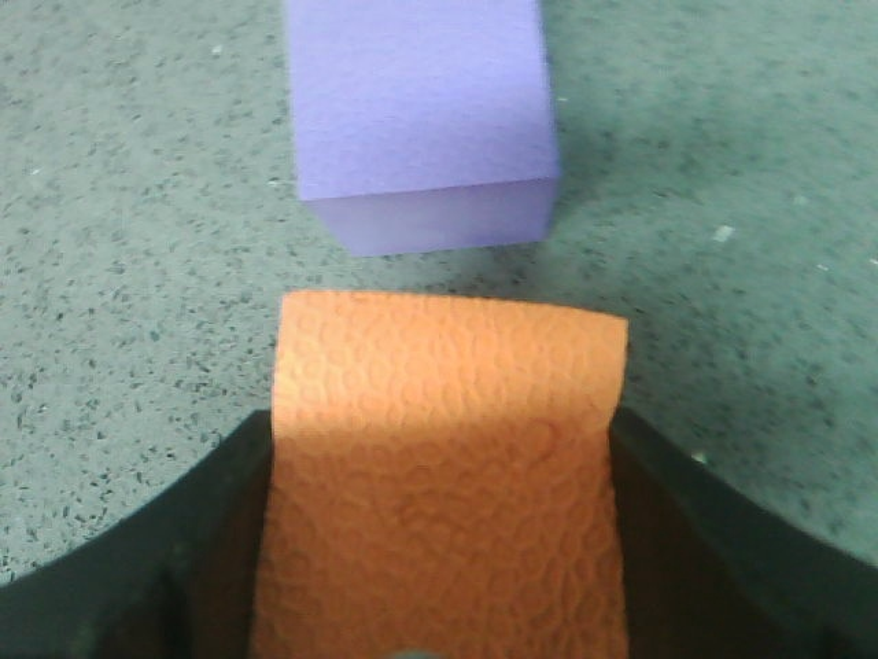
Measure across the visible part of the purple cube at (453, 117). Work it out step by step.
Real span ~ 6.0 cm
Endpoints: (294, 130), (552, 110)
Span in pixels = sqrt((552 - 294)**2 + (130 - 110)**2) = 259 px
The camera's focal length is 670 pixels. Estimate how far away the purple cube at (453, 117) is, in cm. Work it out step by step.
Depth = focal length * real span / span in pixels = 670 * 6.0 / 259 = 15.5 cm
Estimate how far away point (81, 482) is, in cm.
21.2
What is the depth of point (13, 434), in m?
0.216
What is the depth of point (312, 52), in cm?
16.2
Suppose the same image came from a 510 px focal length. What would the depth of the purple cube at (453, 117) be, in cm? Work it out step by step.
Depth = focal length * real span / span in pixels = 510 * 6.0 / 259 = 11.8 cm
